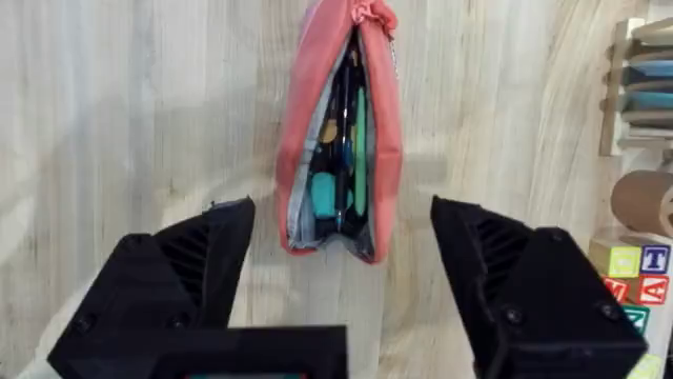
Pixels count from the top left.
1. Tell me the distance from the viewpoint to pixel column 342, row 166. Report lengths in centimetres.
about 33.3 cm
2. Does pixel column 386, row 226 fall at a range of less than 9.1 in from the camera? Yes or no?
no
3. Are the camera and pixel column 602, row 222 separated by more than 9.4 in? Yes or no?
yes
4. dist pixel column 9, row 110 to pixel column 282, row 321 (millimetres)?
about 317 mm
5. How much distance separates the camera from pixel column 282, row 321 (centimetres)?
about 38.5 cm
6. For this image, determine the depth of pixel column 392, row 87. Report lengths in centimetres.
about 28.2 cm
